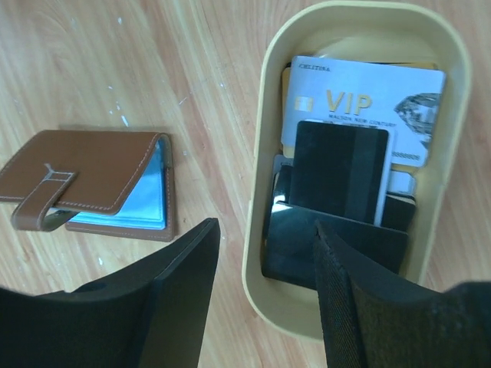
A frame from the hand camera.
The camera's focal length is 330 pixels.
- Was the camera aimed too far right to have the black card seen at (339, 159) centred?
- No
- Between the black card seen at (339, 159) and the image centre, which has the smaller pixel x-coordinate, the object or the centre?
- The centre
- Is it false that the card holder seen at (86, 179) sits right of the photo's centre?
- Yes
